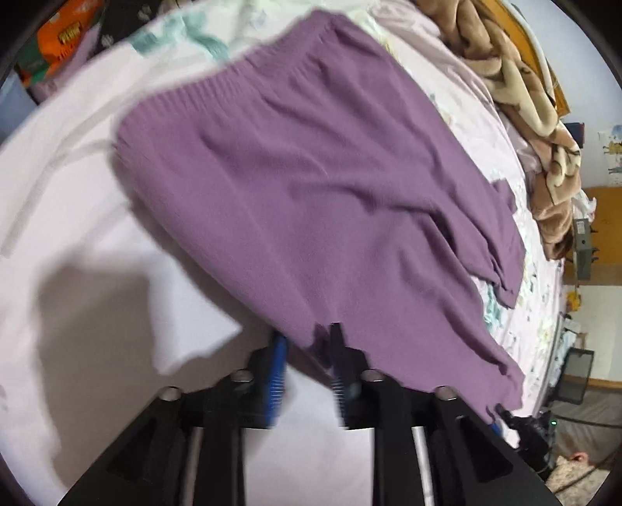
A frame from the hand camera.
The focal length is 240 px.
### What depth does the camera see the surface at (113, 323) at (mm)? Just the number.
101

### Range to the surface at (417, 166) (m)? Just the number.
0.20

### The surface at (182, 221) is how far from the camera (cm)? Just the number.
10

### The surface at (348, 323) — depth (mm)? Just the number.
161

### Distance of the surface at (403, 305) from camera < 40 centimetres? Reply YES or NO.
YES.

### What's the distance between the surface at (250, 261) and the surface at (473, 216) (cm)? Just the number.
27

